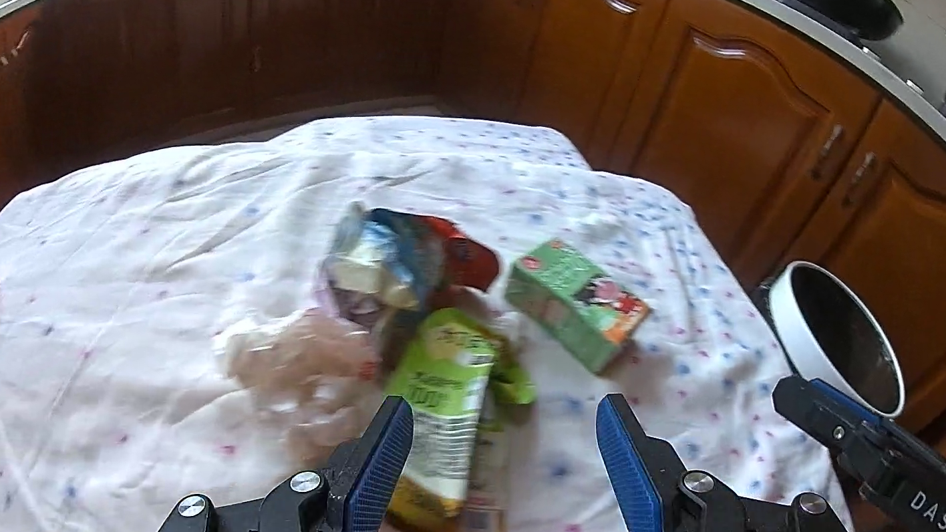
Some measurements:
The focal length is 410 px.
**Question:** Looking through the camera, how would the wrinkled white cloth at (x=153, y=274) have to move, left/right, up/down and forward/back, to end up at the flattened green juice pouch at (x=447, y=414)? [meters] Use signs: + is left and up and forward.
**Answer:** (-0.225, -0.070, -0.034)

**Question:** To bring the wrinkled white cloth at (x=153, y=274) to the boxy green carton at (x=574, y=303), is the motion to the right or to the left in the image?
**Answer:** right

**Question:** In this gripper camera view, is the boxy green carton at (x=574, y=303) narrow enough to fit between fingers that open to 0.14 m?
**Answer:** yes

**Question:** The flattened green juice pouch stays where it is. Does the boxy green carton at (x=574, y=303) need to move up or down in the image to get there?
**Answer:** down

